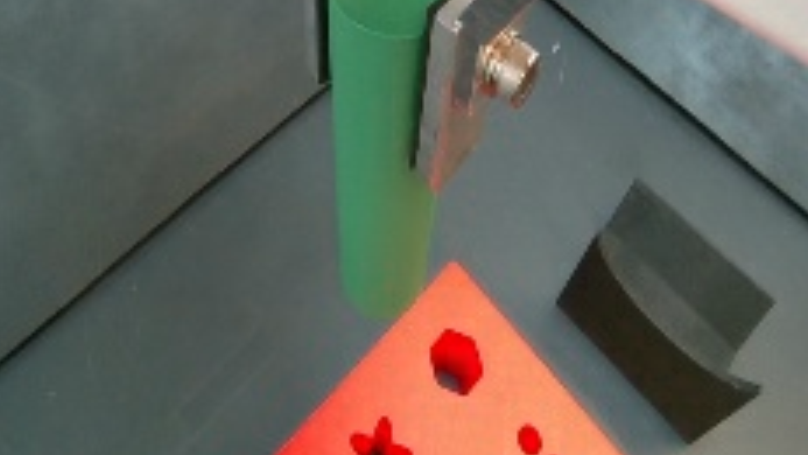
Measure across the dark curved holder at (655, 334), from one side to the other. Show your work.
True span ≈ 10.8 cm
Edge pixels: (624, 368), (722, 259)
Span in the image = √((722 - 624)² + (368 - 259)²) = 147 px
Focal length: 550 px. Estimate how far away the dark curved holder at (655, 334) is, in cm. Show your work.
Distance = focal length · true span / span in the image = 550 · 10.8 / 147 = 40.4 cm
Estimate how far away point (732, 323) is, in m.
0.419
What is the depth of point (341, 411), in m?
0.333
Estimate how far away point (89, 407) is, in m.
0.371
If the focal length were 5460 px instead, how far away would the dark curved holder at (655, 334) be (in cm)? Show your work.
Distance = focal length · true span / span in the image = 5460 · 10.8 / 147 = 401.1 cm
